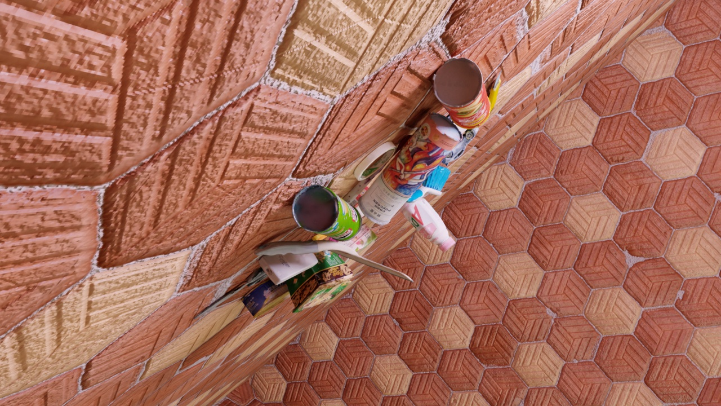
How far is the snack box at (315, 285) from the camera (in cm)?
108.7
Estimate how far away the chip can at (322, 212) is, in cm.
84.1
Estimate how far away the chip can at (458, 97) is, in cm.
80.3
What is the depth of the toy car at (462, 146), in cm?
127.5
